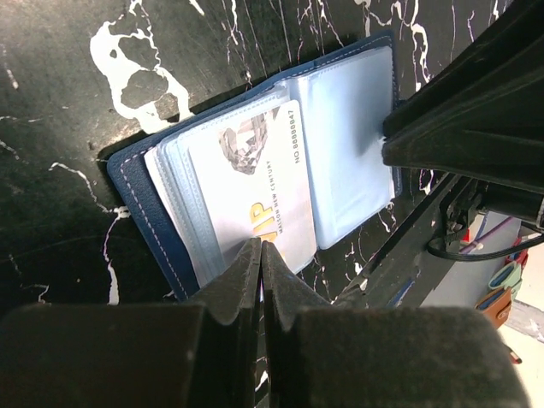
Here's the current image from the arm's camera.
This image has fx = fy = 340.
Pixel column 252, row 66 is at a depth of 140 millimeters.
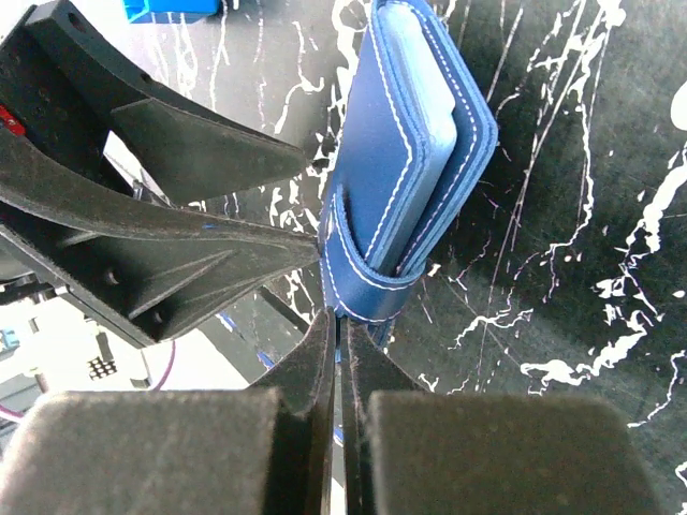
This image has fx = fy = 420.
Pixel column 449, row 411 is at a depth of 32 millimeters.
